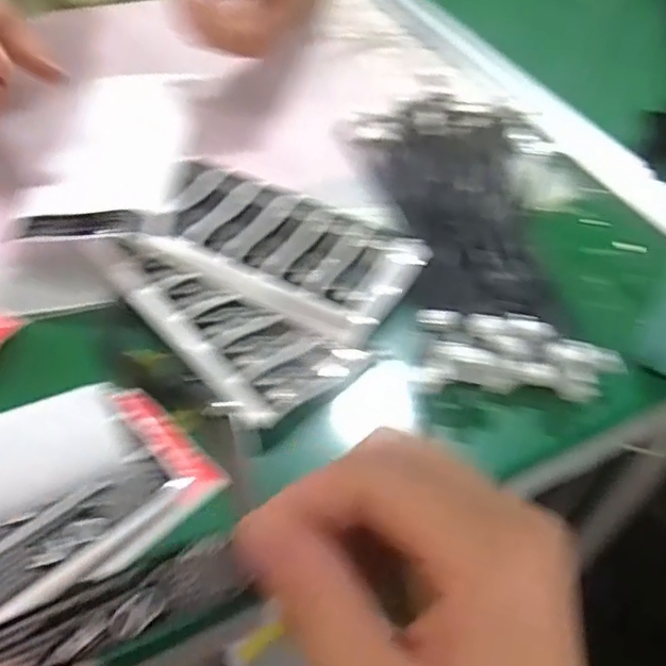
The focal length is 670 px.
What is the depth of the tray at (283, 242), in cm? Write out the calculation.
Edge pixels: (175, 198), (404, 295)
True span ≈ 15.6 cm
Span in the image = √((404 − 175)² + (295 − 198)²) = 249 px
Depth = focal length × true span / span in the image = 670 × 15.6 / 249 = 42.0 cm
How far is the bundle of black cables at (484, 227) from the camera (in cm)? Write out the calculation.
Edge pixels: (427, 94), (526, 387)
True span ≈ 20.5 cm
Span in the image = √((526 − 427)² + (387 − 94)²) = 309 px
Depth = focal length × true span / span in the image = 670 × 20.5 / 309 = 44.4 cm
